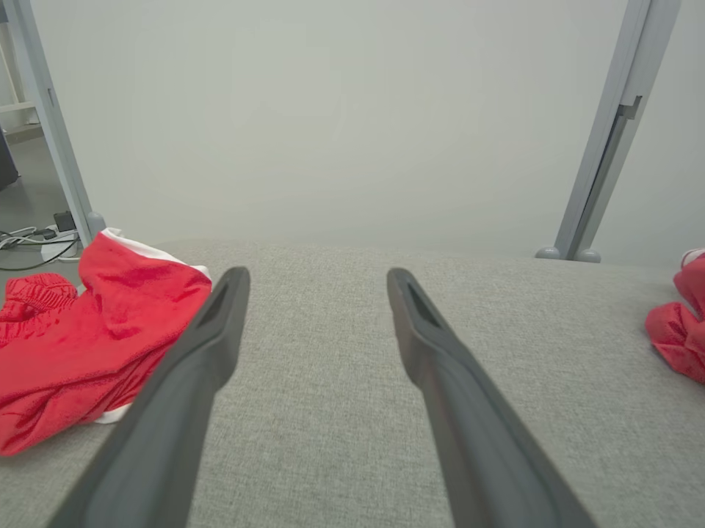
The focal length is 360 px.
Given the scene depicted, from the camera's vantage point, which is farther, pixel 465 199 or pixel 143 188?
pixel 143 188

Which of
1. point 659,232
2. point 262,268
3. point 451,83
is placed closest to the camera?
point 262,268

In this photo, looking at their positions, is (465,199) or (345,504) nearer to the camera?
(345,504)

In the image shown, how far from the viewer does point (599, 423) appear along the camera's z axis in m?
0.211

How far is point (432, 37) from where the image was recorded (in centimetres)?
53.6

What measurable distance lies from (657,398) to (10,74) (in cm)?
380.8

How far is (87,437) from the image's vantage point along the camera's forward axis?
195mm

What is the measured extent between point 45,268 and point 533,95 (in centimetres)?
134.2

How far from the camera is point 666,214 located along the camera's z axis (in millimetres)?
621

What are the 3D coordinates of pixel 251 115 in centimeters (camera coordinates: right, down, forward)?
(-18.1, -26.6, 62.9)

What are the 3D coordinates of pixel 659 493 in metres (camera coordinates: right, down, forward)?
(0.148, 0.111, 0.177)

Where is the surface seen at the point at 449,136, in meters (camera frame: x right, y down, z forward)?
(0.159, -0.211, 0.603)

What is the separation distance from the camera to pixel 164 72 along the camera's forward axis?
610mm

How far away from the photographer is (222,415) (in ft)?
0.691

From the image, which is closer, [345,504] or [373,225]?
[345,504]

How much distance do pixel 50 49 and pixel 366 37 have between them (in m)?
0.591

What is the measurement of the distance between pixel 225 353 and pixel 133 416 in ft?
0.075

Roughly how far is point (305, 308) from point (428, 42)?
0.469 m

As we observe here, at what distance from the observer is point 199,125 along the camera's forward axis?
2.138 feet

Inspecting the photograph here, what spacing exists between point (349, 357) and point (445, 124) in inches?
18.78

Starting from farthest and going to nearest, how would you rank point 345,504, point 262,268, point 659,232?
1. point 659,232
2. point 262,268
3. point 345,504

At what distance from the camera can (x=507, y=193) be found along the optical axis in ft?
2.092

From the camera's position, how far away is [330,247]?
41.3 cm
